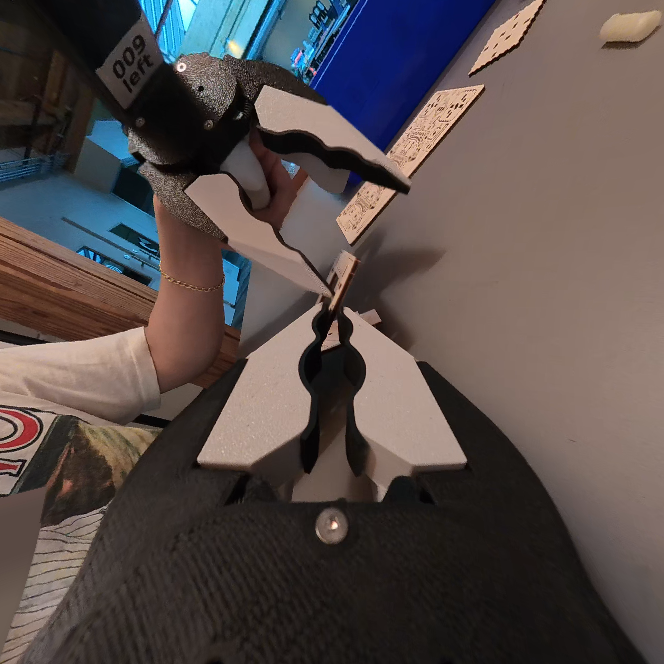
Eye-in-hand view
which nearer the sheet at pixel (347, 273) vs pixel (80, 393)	the sheet at pixel (347, 273)
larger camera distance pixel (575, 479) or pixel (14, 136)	pixel (14, 136)
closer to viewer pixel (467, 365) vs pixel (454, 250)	pixel (467, 365)
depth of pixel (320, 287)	15.5 centimeters
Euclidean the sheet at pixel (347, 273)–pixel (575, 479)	11.6 centimeters
